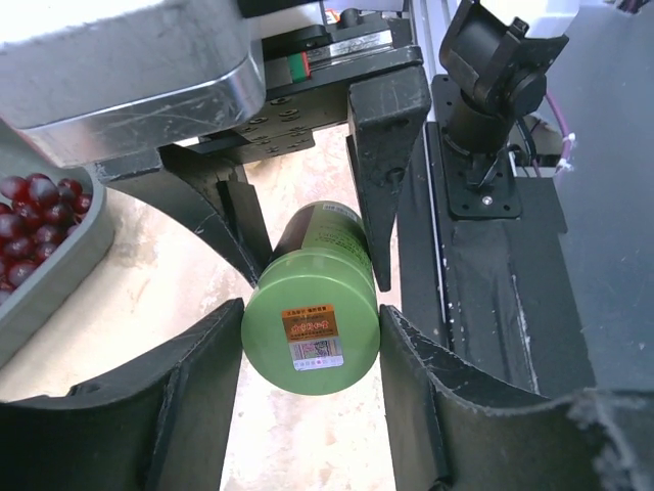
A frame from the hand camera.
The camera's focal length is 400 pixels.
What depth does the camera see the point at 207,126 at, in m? I'd estimate 0.068 m.
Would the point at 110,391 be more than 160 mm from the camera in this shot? No.
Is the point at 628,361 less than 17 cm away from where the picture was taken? No.
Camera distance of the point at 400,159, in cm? About 13.7 cm from the camera.
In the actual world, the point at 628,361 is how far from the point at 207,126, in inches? Around 15.1 in, point to point.
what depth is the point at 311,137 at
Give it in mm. Estimated at 178 mm.
